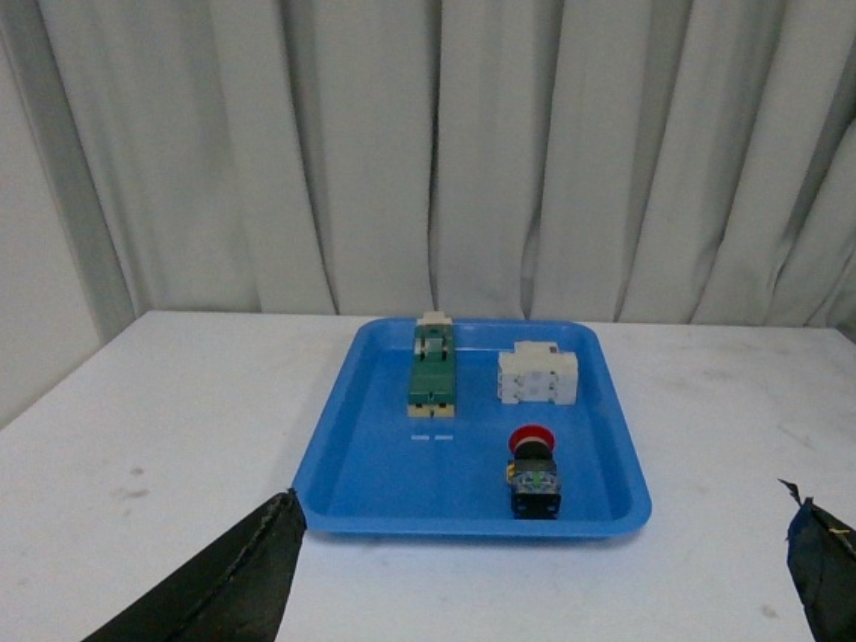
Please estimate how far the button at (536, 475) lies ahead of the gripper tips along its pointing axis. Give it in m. 0.28 meters
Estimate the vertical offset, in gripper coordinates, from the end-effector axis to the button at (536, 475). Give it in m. 0.23 meters down
